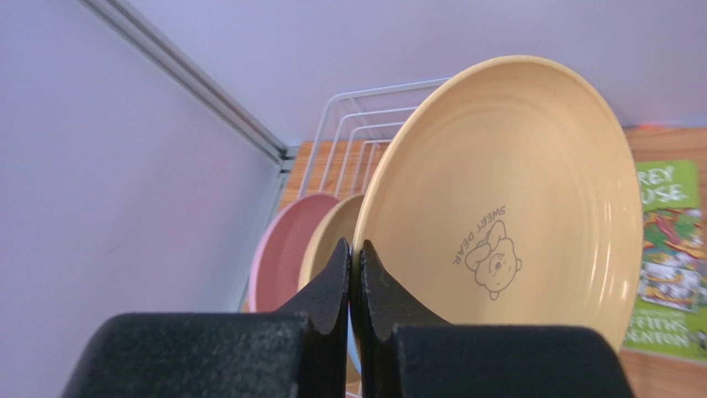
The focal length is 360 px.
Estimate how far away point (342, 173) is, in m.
0.60
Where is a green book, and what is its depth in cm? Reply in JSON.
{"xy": [666, 330], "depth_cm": 32.3}
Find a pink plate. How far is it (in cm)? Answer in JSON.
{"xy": [283, 244], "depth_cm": 38.8}
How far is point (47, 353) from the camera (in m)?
0.42
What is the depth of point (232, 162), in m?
0.64
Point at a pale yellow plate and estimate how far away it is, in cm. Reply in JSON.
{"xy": [499, 223], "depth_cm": 19.5}
